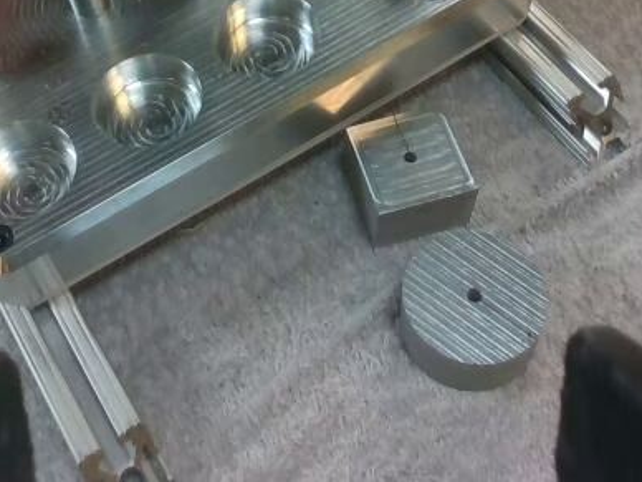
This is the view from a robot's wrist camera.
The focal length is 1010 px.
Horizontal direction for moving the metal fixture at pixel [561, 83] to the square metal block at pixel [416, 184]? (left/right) left
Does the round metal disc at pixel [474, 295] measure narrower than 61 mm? Yes.
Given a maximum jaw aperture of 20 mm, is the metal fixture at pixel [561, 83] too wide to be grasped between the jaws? Yes.
